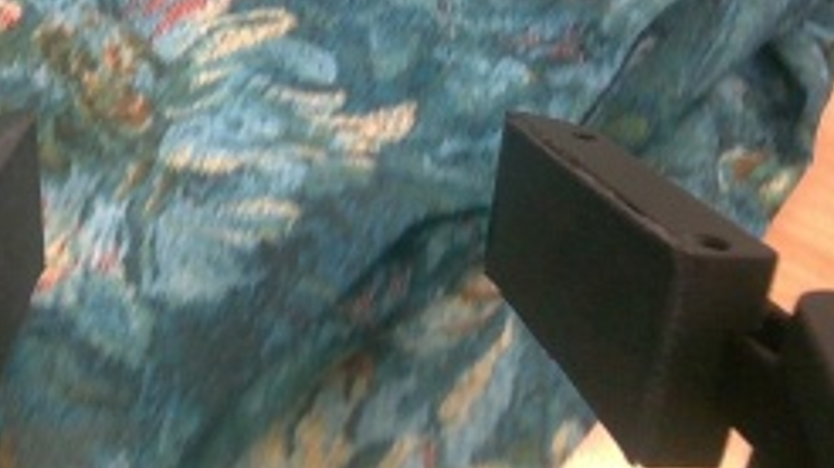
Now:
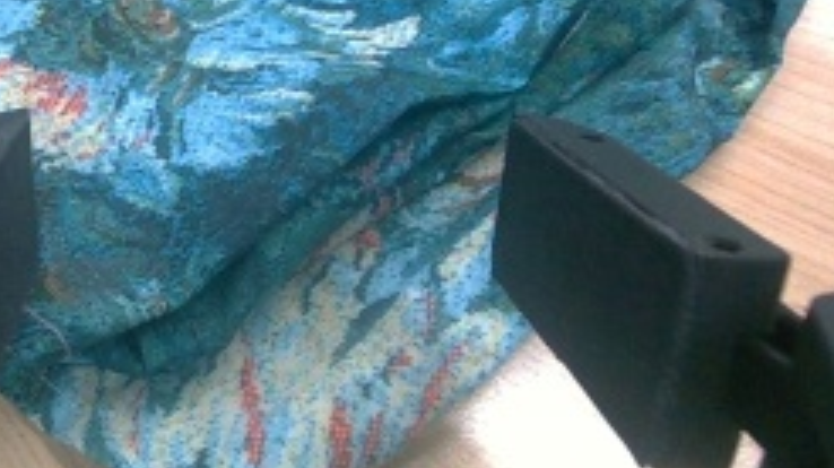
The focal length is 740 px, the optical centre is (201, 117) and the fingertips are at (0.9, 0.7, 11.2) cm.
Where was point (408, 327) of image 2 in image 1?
out of view
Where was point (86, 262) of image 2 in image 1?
[43, 431]
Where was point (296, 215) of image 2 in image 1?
[281, 362]
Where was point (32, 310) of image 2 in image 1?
out of view
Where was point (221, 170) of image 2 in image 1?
[198, 304]
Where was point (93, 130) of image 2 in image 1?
[54, 251]
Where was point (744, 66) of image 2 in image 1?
[770, 158]
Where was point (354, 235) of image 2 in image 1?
[344, 362]
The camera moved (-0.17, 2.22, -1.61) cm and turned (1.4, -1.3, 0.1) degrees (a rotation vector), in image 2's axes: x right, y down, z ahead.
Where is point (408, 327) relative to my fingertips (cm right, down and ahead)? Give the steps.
In image 1: out of view, so can't triangulate
Depth ≈ 12.8 cm
Right of the camera = (x − centre x) × depth ÷ focal length = (408 − 201) × 12.8 ÷ 740 = 3.6 cm
Down from the camera = (y − centre y) × depth ÷ focal length = (327 − 117) × 12.8 ÷ 740 = 3.6 cm
From the fingertips = (right, down, depth) − fingertips = (3.6, 3.6, 12.8) − (0.9, 0.7, 11.2) = (2.7, 2.9, 1.6) cm
Between the fingers? no
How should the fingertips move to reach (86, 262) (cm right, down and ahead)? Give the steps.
In image 1: (43, 431)
Lens distortion: small
Without the rotation = (43, 431) rotated by (-1.4, 1.3, -0.1) degrees = (59, 451)
Parallax in y = 451 − 262 = 189 px
Pixels from centre = 451 − 117 = 334 px
Depth = (focal length × move down − pixels from centre × move ahead) ÷ parallax = (740 × 2.22 − 334 × (-1.61)) ÷ 189 = (1642.8 − (-537.74)) ÷ 189 = 2180.54 ÷ 189 = 11.5 cm
Right of the camera = (x − centre x) × depth ÷ focal length = (86 − 201) × 11.5 ÷ 740 = -1.8 cm
Down from the camera = (y − centre y) × depth ÷ focal length = (262 − 117) × 11.5 ÷ 740 = 2.3 cm
From the fingertips = (right, down, depth) − fingertips = (-1.8, 2.3, 11.5) − (0.9, 0.7, 11.2) = (-2.7, 1.6, 0.3) cm
Between the fingers? maybe
